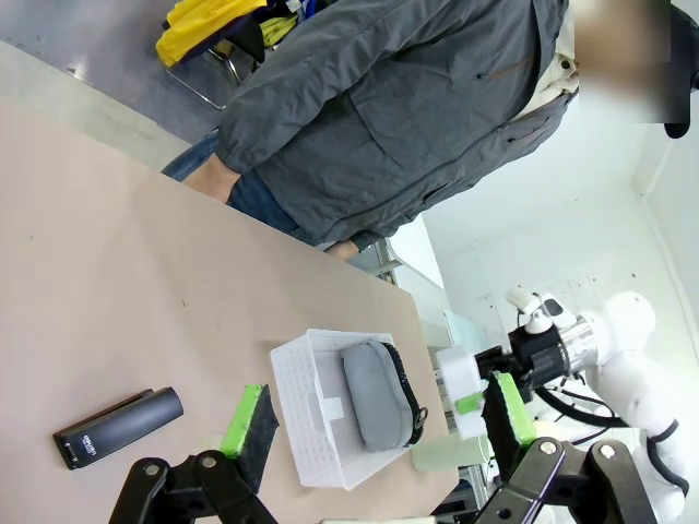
Query: I'd like to know the width of the grey pouch near (x=371, y=381). Measure in m.
Result: Maybe 0.105 meters.
Query: Say the depth of the grey pouch near (x=371, y=381). Measure in m.
Result: I'd say 0.643 meters.
